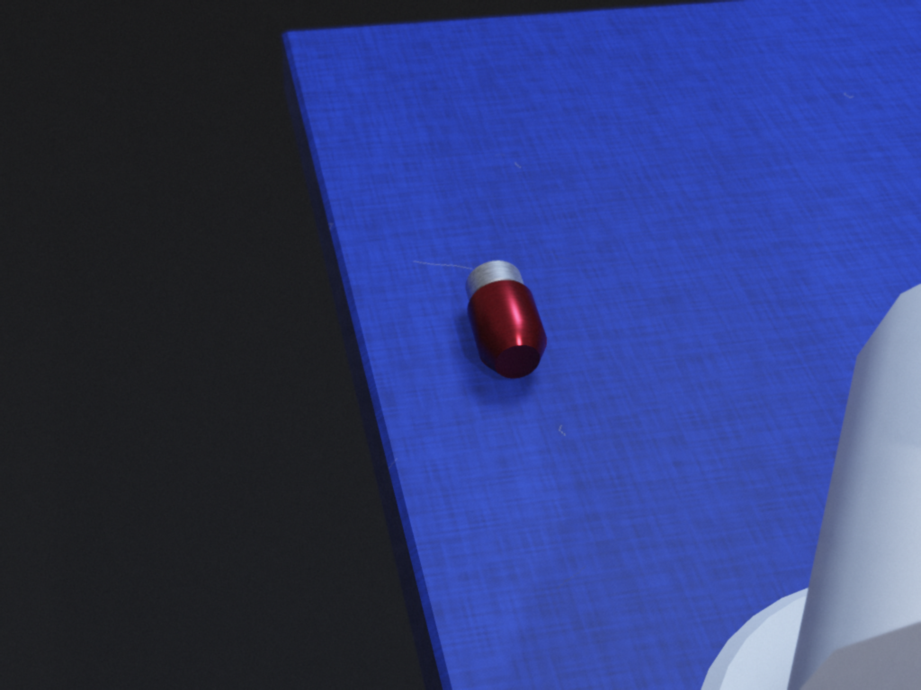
depth at the surface at <834, 196> ... 0.52 meters
depth of the plug @ <505, 320> ... 0.43 meters
the surface at <522, 353> vs the surface at <783, 650> closest ... The surface at <783, 650>
depth reading for the surface at <833, 57> ... 0.59 meters
measured depth of the surface at <166, 639> ... 1.34 meters
